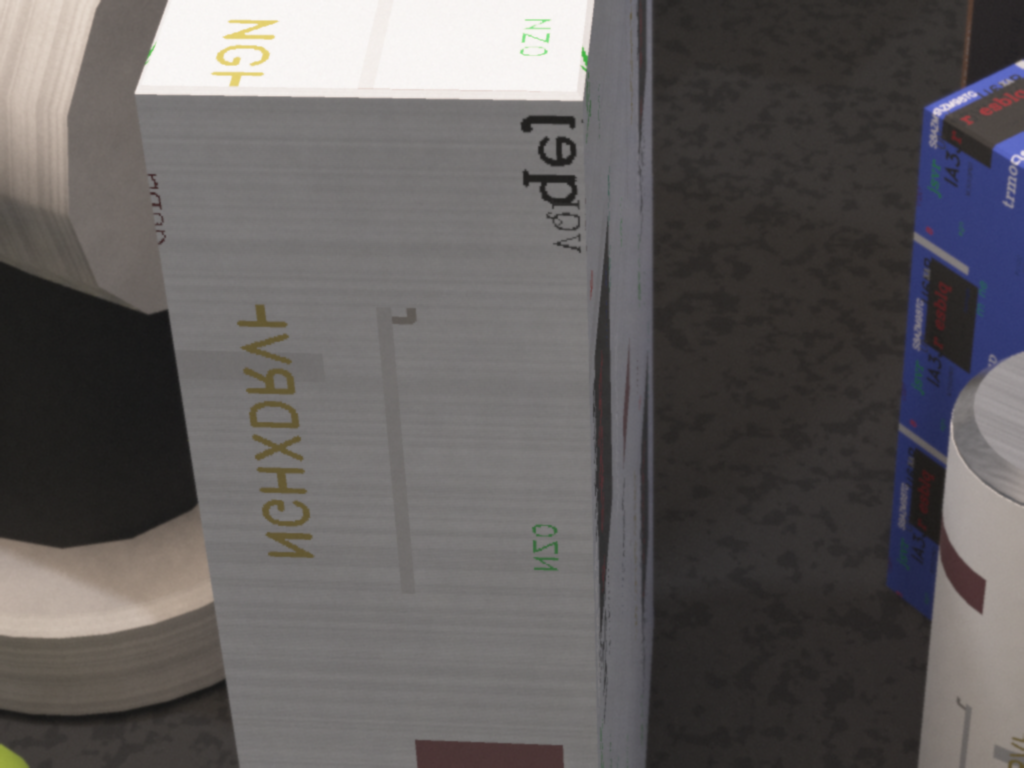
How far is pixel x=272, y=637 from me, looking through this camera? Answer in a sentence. Pixel x=272, y=637 sits 376 mm from the camera.
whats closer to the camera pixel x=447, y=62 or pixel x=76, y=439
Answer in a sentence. In the comparison between pixel x=447, y=62 and pixel x=76, y=439, the closer to the camera is pixel x=447, y=62.
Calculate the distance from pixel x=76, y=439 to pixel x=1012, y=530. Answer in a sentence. The real-world distance between pixel x=76, y=439 and pixel x=1012, y=530 is approximately 233 mm.
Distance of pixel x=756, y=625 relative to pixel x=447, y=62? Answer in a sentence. Pixel x=447, y=62 and pixel x=756, y=625 sit about 355 mm from each other.
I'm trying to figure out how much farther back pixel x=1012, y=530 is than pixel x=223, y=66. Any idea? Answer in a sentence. Taking pixel x=223, y=66 as the reference, pixel x=1012, y=530 is farther away by 177 mm.
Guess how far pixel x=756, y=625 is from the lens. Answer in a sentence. Pixel x=756, y=625 has a depth from the camera of 650 mm.
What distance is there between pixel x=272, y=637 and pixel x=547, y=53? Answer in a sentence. Between pixel x=272, y=637 and pixel x=547, y=53, the distance is 106 mm.
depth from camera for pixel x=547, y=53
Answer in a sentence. From the lens, pixel x=547, y=53 is about 318 mm away.
